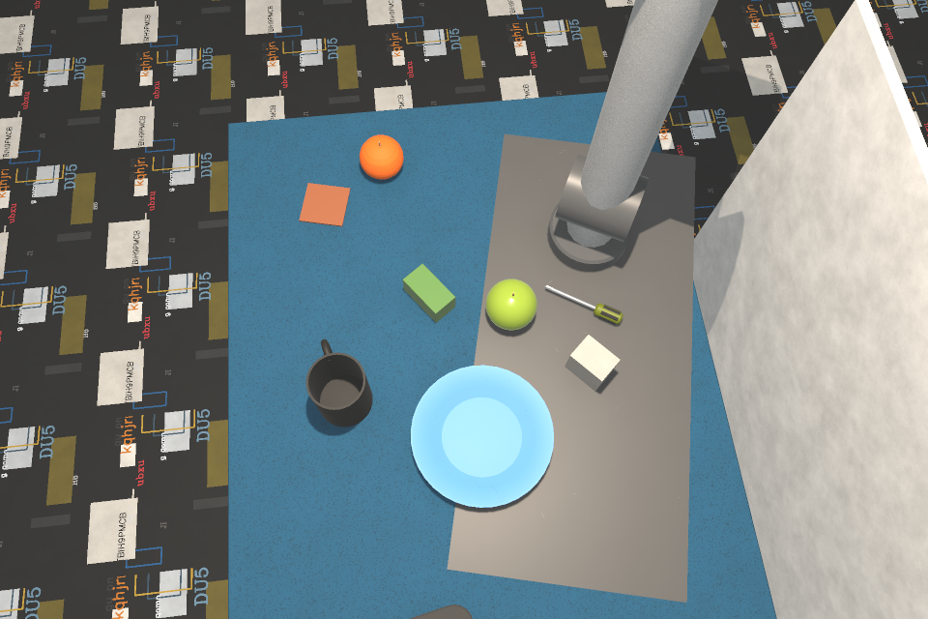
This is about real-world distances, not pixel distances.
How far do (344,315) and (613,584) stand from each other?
0.536 m

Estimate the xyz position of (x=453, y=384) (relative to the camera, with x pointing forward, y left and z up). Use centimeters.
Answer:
(107.6, 1.5, -10.8)

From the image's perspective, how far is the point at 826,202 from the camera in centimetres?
129.9

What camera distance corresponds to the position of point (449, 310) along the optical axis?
3.709 feet

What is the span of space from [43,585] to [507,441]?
139.2 cm

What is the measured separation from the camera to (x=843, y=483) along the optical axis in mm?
1333

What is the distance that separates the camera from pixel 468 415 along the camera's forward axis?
107.1 cm

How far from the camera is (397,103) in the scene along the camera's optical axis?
233.6cm

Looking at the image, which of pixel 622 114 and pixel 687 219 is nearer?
pixel 622 114

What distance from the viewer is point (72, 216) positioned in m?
2.170

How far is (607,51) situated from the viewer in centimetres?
242.6

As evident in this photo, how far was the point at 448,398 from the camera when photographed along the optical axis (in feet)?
3.520

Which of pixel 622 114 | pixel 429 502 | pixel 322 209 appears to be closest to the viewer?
pixel 622 114

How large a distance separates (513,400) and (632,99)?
0.459m

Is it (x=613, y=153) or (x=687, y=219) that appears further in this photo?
(x=687, y=219)

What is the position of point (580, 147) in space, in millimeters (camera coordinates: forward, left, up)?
(1245, -194, 269)

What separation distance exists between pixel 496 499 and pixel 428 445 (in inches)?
4.70
